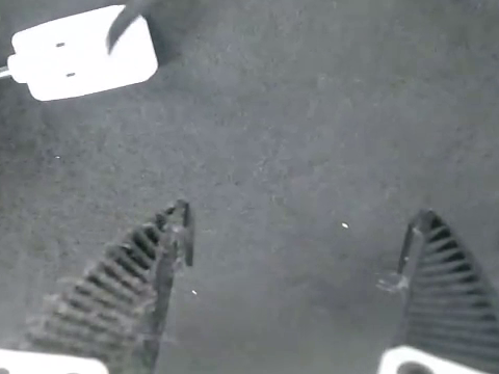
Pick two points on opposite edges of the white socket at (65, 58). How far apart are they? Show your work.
Actual span ≈ 5.9 cm
Edges: (11, 72), (151, 37)
Span in pixels = sqrt((151 - 11)^2 + (72 - 37)^2) = 144 px
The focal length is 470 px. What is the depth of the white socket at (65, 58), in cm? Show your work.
Distance from the camera = focal length * actual span / span in pixels = 470 * 5.9 / 144 = 19.3 cm
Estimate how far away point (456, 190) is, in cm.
21.7
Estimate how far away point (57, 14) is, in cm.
19.5
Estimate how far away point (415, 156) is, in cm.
21.2
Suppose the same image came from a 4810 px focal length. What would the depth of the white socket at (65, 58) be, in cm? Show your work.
Distance from the camera = focal length * actual span / span in pixels = 4810 * 5.9 / 144 = 197.1 cm
